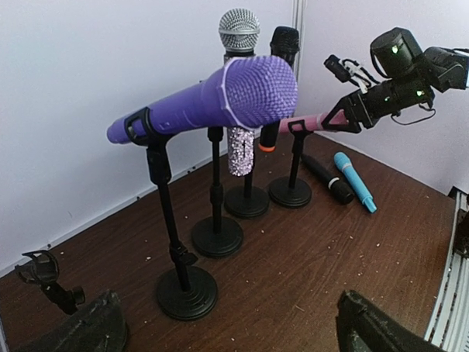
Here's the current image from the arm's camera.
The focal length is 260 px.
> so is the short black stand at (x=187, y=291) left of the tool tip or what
Yes.
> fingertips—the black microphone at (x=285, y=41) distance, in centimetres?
About 38.9cm.
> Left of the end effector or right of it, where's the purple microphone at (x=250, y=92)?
Right.
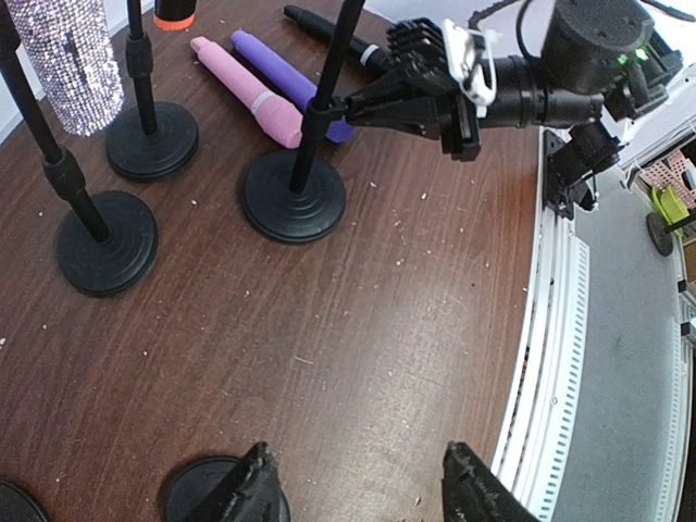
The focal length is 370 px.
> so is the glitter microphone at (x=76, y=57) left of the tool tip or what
Yes.
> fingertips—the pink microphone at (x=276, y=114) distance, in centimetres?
About 37.1cm.
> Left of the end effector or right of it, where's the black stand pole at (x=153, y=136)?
Left.
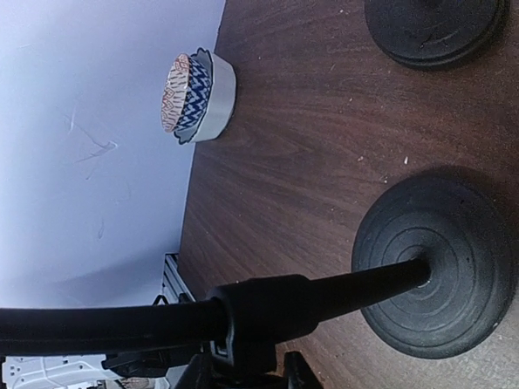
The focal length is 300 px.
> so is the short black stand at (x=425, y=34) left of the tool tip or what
No.
